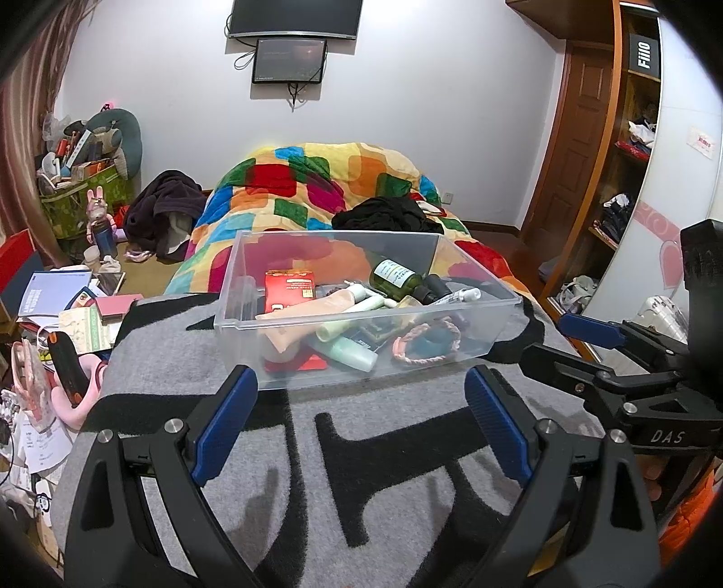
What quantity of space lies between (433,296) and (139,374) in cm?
30.3

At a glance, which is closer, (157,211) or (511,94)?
(157,211)

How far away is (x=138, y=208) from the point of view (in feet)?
2.215

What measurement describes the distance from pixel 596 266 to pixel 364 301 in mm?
1789

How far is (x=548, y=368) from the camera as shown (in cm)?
11.2

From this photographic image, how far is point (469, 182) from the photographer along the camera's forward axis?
1.961m

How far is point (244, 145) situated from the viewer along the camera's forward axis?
141.5cm

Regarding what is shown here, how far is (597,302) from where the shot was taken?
1.023 m

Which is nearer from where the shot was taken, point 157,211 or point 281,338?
point 281,338

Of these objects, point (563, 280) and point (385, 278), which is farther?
point (563, 280)

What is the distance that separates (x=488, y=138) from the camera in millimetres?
1729

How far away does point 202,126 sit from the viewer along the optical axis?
4.065 feet

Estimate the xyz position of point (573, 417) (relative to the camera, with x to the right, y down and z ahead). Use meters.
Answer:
(0.211, 0.125, 0.196)

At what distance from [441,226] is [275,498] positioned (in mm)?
765

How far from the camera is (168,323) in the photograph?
9.47 inches

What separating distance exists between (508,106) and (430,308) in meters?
2.250

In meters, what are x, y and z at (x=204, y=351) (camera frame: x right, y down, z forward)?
(-0.140, 0.053, 0.214)

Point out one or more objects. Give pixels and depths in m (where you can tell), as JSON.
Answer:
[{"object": "peach tube", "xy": [307, 317]}, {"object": "pale green tube", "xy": [353, 355], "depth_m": 0.201}, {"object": "braided bracelet", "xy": [425, 346]}, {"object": "clear plastic bin", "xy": [235, 335]}, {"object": "dark green bottle", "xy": [398, 281], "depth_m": 0.304}, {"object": "red box", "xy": [289, 290], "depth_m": 0.282}]
